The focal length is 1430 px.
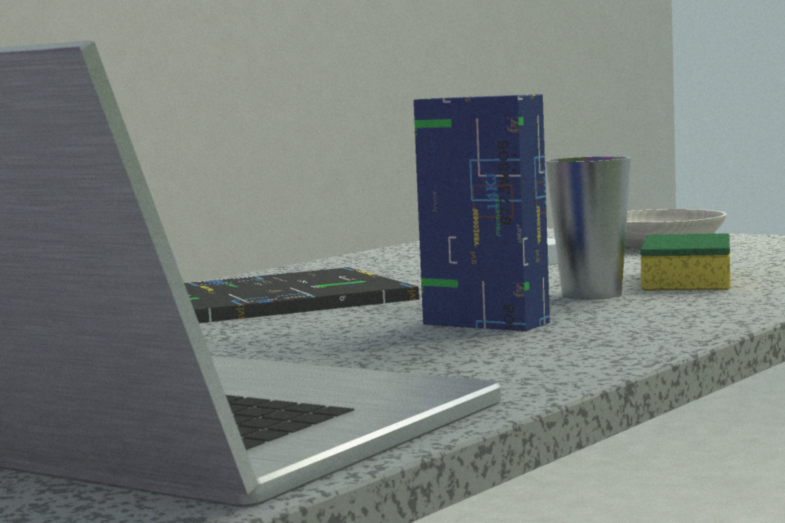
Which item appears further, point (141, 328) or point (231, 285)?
point (231, 285)

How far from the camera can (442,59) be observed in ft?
18.076

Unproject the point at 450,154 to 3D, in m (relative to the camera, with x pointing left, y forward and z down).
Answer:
(-0.043, 1.060, -0.079)

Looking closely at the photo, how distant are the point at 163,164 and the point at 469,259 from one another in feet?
12.114

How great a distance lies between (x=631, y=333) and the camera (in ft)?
3.342

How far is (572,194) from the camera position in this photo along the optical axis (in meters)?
1.164

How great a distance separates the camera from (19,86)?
565mm

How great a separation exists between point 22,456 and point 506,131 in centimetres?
46.1

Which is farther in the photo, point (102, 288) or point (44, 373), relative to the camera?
point (44, 373)

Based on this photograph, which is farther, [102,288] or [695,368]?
[695,368]

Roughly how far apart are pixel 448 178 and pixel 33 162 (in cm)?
51.5

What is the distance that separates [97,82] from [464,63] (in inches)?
201.38

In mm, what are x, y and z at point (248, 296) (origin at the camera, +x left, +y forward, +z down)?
(122, 1207, 29)

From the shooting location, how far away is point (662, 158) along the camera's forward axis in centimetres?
652.2

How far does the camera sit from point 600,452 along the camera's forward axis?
349.8 centimetres

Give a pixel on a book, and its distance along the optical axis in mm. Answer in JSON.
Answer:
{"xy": [293, 293], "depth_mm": 1209}

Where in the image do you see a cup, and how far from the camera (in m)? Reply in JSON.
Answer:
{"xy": [589, 223], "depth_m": 1.165}

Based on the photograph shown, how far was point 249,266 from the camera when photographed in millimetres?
4922

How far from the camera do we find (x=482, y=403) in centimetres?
79.6
